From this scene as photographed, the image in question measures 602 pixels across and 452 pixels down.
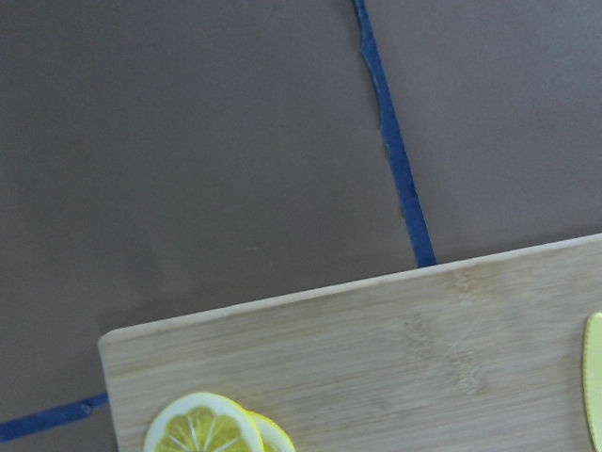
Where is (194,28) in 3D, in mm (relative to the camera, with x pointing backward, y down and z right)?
(-233, -105, -58)

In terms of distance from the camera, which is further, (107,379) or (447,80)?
(447,80)

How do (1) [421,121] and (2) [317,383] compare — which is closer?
(2) [317,383]

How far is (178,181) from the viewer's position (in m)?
0.231

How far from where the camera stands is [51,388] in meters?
0.229

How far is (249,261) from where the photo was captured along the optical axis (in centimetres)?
23.2

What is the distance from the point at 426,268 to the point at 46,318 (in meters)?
0.200

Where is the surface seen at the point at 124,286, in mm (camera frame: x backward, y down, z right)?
(-230, 33, -94)

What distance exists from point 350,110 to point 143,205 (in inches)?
4.78

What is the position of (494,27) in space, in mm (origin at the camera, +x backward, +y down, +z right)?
(-235, -107, 104)

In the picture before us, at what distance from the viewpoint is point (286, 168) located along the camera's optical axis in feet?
0.762

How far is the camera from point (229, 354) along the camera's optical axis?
0.695ft

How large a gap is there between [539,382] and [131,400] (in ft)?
0.656

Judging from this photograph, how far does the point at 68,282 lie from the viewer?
230 mm

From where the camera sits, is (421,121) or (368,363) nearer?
(368,363)

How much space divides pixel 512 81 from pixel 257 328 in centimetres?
18.8

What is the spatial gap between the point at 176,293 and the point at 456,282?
14.4 cm

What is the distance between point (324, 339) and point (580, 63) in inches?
8.00

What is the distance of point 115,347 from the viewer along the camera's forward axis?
211 mm

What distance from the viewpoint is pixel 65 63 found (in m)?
0.231

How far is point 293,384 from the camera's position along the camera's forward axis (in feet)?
0.696
